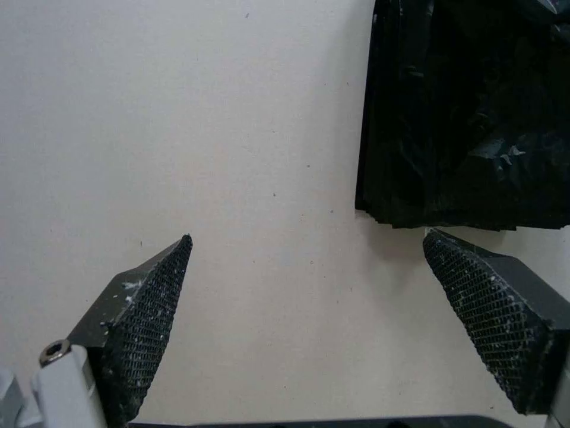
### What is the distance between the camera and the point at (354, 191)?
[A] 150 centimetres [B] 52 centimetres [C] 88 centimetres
B

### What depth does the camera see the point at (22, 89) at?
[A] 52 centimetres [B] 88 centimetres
A

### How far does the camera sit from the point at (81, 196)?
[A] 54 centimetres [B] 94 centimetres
A

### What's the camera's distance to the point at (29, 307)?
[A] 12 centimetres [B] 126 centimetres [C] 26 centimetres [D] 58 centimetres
D

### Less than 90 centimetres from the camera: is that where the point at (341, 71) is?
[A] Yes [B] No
A

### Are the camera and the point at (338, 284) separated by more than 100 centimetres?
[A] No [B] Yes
A

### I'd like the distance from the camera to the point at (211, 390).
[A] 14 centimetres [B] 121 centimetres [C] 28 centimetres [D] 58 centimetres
D

